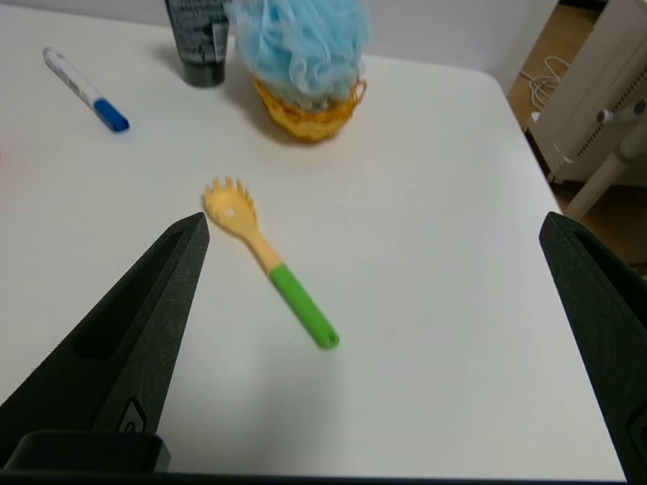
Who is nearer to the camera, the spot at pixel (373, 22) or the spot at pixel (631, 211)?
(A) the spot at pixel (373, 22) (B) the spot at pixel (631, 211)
A
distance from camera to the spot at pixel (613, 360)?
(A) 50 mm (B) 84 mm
B
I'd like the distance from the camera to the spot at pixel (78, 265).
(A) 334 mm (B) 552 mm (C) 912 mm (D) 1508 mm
A
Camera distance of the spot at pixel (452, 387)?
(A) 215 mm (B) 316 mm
B
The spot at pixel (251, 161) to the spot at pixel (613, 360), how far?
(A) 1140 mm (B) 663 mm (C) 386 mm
C
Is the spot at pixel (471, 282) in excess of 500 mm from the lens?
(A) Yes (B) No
B
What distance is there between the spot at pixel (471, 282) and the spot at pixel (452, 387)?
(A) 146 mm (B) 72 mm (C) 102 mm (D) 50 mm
C
